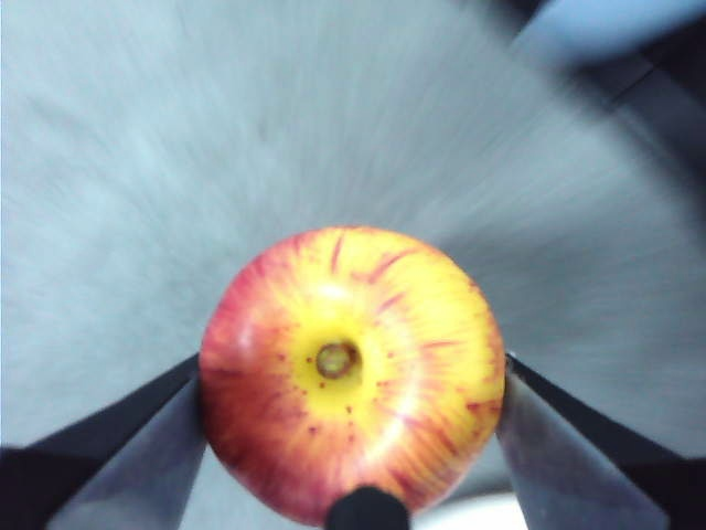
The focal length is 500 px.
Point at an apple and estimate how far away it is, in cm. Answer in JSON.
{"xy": [351, 358], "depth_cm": 10.1}
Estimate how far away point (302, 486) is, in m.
0.091
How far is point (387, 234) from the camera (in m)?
0.111
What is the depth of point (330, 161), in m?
0.232
